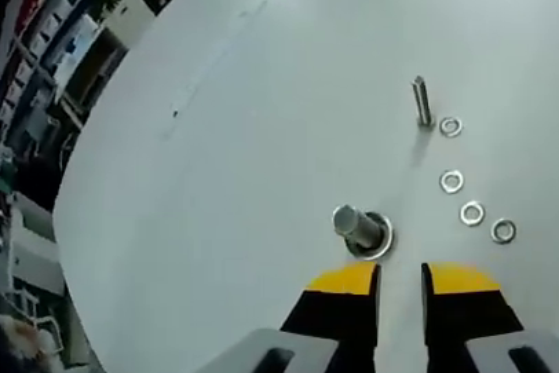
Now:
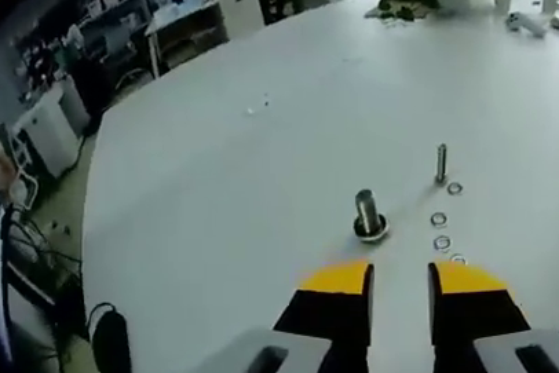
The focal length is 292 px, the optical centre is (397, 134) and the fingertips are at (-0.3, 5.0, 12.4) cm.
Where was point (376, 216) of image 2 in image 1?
[372, 226]
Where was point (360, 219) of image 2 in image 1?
[352, 240]
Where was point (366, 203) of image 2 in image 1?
[353, 224]
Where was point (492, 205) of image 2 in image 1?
[506, 133]
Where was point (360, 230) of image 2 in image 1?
[357, 249]
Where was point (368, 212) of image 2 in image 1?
[360, 231]
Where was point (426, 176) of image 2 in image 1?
[409, 125]
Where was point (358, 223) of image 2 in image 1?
[353, 242]
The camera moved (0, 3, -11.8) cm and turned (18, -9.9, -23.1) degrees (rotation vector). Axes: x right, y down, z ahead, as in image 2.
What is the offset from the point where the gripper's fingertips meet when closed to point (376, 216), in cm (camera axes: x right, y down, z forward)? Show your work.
Match in image 1: (372, 226)
Lens distortion: small
With the camera's turn undone = (372, 226) rotated by (-18, 9.9, 23.1) degrees = (362, 327)
Parallax in y = 327 - 216 = 111 px
Pixels from centre = 327 - 134 = 193 px
Depth = (focal length * move down - pixels from centre * move ahead) / parallax = (292 * 3 - 193 * (-11.8)) / 111 = (876 - (-2277.4)) / 111 = 3153.4 / 111 = 28.4 cm
Right of the camera: about -2.2 cm
Down from the camera: about 8.3 cm
Offset = (right, down, depth) - fingertips = (-2.2, 8.3, 28.4) - (-0.3, 5.0, 12.4) = (-1.9, 3.3, 16.0) cm
Between the fingers? no
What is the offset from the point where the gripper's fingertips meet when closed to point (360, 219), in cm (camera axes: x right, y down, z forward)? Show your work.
Match in image 1: (352, 240)
Lens distortion: small
With the camera's turn undone = (352, 240) rotated by (-18, 9.9, 23.1) degrees = (335, 332)
Parallax in y = 332 - 219 = 113 px
Pixels from centre = 332 - 134 = 198 px
Depth = (focal length * move down - pixels from centre * move ahead) / parallax = (292 * 3 - 198 * (-11.8)) / 113 = (876 - (-2336.4)) / 113 = 3212.4 / 113 = 28.4 cm
Right of the camera: about -3.8 cm
Down from the camera: about 8.6 cm
Offset = (right, down, depth) - fingertips = (-3.8, 8.6, 28.4) - (-0.3, 5.0, 12.4) = (-3.5, 3.6, 16.0) cm
Between the fingers? no
